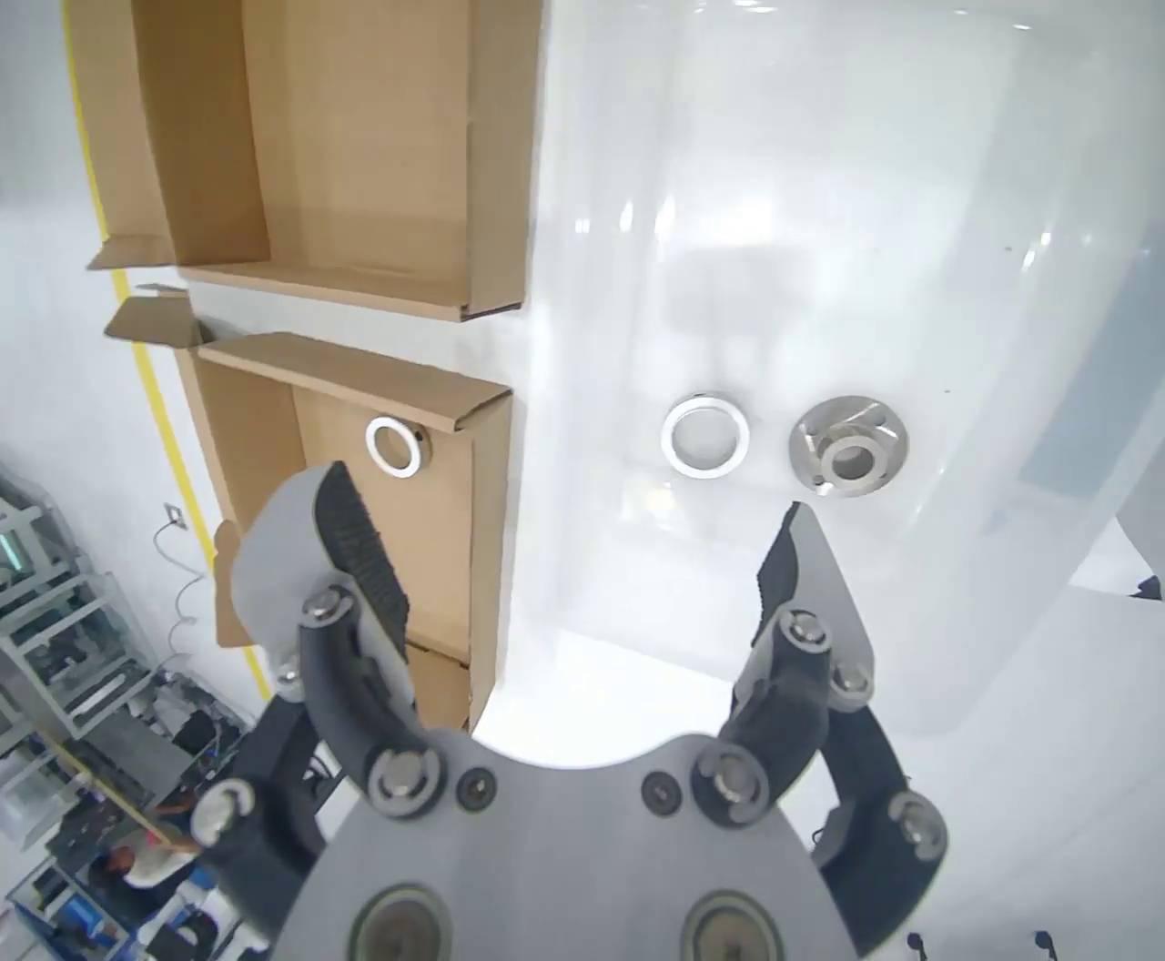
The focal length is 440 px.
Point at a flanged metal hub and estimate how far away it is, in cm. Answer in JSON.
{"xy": [850, 450], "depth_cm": 21.5}
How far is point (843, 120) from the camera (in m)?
0.17
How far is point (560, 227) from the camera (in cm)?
23.4
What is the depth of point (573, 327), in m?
0.26
